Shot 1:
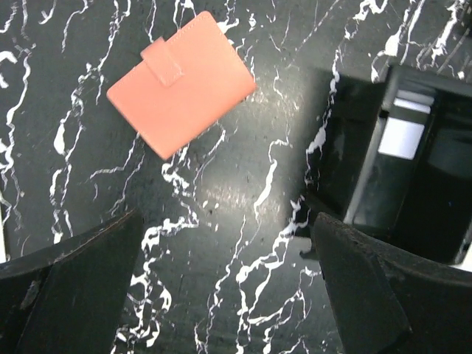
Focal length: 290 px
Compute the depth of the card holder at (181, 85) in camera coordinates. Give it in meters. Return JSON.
{"value_m": 0.234}
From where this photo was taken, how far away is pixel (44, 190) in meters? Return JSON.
{"value_m": 0.272}
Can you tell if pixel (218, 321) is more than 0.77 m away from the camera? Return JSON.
{"value": false}
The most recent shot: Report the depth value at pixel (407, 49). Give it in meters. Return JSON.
{"value_m": 0.269}
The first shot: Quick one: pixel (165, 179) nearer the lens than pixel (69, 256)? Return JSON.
{"value": false}
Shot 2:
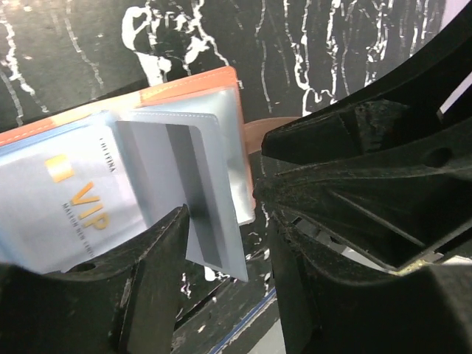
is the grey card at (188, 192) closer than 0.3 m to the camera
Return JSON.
{"value": true}
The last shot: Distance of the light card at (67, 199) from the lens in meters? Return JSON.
{"value_m": 0.133}
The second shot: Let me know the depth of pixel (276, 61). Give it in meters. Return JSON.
{"value_m": 0.223}
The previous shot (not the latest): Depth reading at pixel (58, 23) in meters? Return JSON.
{"value_m": 0.237}
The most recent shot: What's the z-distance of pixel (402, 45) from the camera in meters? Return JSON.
{"value_m": 0.382}
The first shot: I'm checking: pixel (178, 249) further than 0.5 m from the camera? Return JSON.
{"value": false}
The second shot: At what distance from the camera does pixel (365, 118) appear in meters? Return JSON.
{"value_m": 0.148}
